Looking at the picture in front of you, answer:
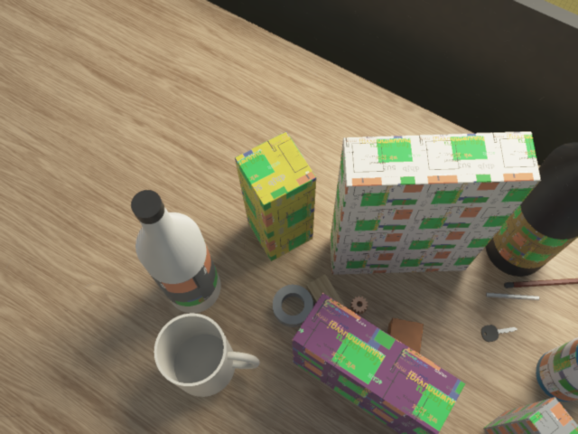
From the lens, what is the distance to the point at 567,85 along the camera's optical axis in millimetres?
906

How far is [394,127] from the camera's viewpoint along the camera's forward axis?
0.984 m

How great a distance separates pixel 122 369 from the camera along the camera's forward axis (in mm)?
853

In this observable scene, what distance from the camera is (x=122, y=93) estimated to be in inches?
39.94

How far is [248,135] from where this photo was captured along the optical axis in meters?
0.983

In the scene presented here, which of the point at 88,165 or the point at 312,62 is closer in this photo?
the point at 88,165

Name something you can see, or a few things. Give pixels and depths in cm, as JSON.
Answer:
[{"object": "mug", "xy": [198, 355], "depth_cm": 85.4}, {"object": "box", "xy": [426, 199], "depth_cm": 65.3}]

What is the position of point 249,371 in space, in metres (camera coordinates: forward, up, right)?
(0.849, -0.207, -0.053)

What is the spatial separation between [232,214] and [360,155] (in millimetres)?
347

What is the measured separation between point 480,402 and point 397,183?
0.378 m

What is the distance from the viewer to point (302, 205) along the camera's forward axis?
777mm

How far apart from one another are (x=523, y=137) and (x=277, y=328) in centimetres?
41.6

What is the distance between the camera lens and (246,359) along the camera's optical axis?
76.1 cm

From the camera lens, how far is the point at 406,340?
32.30 inches

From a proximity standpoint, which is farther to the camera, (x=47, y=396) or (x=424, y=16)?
(x=424, y=16)

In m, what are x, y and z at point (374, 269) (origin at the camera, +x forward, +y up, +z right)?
(0.881, -0.074, 0.119)

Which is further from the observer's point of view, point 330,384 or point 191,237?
point 330,384

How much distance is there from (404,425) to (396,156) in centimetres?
32.2
